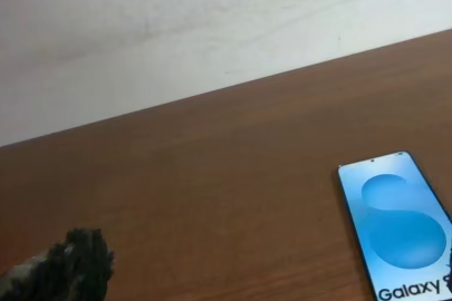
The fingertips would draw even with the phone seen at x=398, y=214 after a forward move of 164 mm.
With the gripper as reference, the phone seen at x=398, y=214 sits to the right.
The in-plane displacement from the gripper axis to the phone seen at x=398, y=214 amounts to 97 mm to the right and 131 mm down.
